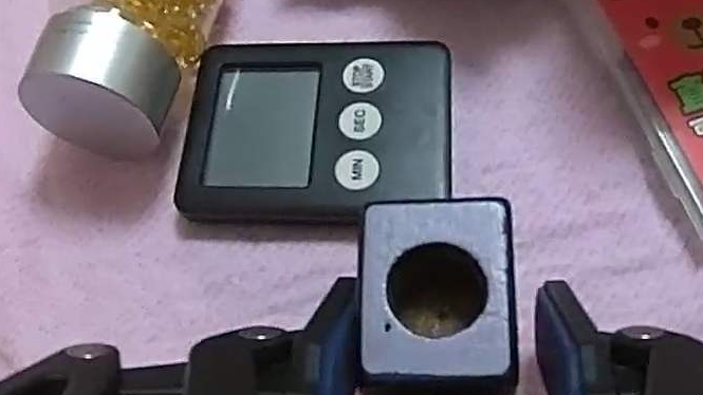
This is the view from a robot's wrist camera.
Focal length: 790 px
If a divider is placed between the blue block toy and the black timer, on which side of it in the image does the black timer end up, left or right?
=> Left.
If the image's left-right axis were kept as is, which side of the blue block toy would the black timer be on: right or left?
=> Left.
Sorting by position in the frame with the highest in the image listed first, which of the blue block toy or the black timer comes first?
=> The black timer.
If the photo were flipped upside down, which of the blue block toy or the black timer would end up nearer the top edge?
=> The blue block toy.
